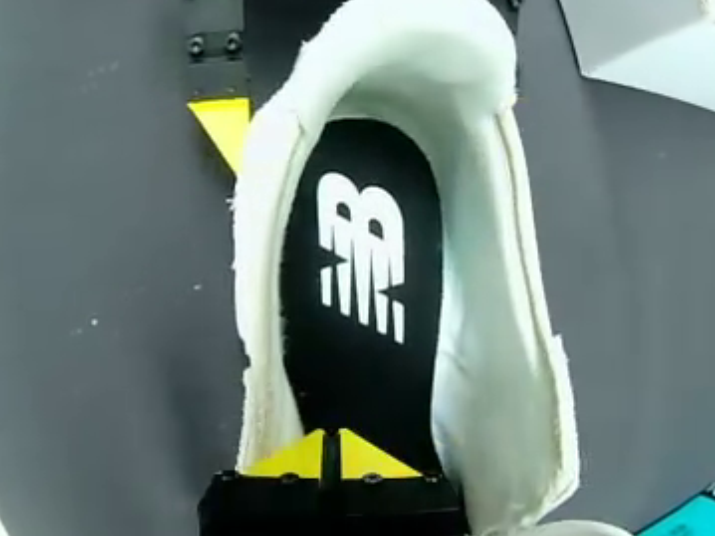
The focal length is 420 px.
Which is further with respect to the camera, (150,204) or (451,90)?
(150,204)

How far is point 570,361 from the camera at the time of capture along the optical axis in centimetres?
21.1

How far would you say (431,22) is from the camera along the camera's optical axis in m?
0.073

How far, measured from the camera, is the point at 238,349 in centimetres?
17.7

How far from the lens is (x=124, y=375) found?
16.7cm

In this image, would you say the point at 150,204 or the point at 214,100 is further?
the point at 150,204

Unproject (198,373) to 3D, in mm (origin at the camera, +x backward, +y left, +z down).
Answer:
(-174, 70, 47)

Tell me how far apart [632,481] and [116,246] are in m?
0.358

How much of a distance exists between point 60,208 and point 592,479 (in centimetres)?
34.3

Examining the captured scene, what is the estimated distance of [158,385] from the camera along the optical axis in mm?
171

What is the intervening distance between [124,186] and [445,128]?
13.6 centimetres

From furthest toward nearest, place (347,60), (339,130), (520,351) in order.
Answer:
(339,130) → (520,351) → (347,60)

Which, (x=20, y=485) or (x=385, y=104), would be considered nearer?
(x=385, y=104)

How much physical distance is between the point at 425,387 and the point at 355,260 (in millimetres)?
56

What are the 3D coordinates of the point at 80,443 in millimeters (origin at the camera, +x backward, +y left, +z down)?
(-164, 137, 87)

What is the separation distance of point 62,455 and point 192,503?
0.241ft

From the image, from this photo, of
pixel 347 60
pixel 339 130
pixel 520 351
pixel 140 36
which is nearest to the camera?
pixel 347 60

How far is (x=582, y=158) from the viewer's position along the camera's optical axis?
0.207 metres

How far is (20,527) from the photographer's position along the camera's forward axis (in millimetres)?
155

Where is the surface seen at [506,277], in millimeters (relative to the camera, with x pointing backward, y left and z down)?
(-114, -42, 3)

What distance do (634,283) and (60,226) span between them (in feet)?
1.026

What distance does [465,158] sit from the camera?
0.120 meters

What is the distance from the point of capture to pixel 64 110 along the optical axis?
6.11 inches
